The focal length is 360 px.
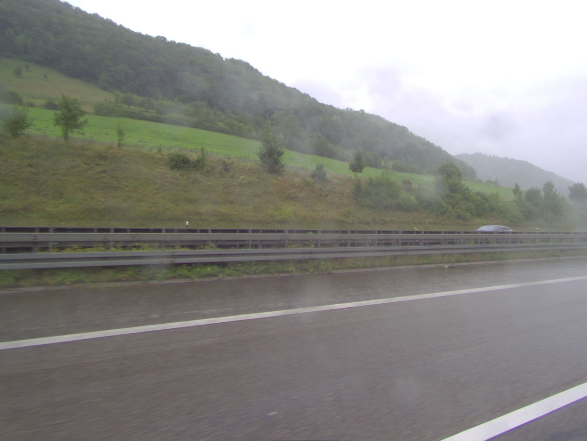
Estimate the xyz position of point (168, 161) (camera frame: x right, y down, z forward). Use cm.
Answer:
(-1352, -610, 3989)

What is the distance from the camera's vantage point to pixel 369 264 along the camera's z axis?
1216 cm

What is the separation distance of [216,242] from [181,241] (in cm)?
134

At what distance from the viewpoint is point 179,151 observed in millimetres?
40488

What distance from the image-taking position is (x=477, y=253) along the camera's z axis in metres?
15.1

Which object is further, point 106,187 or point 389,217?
point 389,217

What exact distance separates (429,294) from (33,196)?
3076 centimetres

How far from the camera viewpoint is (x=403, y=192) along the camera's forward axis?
153 ft

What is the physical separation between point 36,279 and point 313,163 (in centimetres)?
4307

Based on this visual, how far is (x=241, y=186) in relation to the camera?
132ft

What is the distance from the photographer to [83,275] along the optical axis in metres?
8.50

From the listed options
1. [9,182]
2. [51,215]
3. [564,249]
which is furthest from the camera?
[9,182]

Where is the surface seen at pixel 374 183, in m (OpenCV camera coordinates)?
(10.49, -4.53, 46.07)

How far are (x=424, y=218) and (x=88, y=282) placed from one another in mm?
43217

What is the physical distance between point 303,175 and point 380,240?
34602mm

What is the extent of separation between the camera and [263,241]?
12420mm

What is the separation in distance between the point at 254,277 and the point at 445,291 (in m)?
5.01

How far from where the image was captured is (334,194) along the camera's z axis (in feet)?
149

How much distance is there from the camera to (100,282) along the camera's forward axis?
839 cm

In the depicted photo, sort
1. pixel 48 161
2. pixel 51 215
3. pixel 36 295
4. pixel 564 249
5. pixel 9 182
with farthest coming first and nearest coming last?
pixel 48 161 > pixel 9 182 > pixel 51 215 > pixel 564 249 > pixel 36 295

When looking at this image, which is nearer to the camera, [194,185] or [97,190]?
[97,190]

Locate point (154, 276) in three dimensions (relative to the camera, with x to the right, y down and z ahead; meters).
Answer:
(-3.38, 1.30, 8.97)

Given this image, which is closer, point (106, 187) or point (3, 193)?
point (3, 193)
